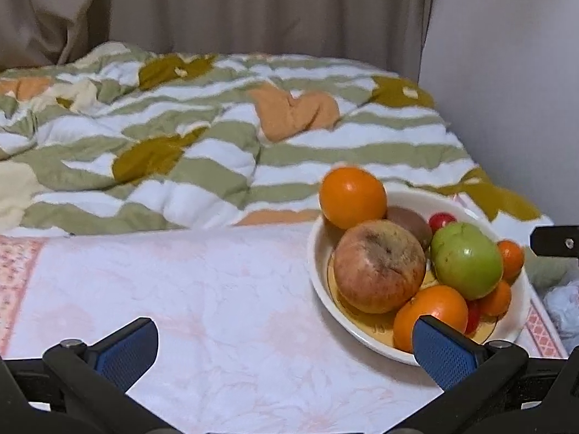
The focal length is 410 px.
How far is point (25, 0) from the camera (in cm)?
99.3
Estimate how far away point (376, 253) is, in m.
0.289
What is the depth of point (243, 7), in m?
1.250
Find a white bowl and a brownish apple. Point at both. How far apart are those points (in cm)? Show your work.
White bowl: pixel (520, 320), depth ≈ 29.1 cm
Brownish apple: pixel (378, 266), depth ≈ 28.3 cm
Offset in the image plane ≈ 13.5 cm
Depth offset = 29.1 − 28.3 = 0.8 cm
Distance = √(offset in the image plane² + depth offset²) = √(13.5² + 0.8²) = 13.5 cm
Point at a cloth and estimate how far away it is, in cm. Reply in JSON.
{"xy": [188, 285], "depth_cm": 34.0}
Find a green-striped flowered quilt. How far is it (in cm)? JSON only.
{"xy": [177, 143], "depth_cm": 80.9}
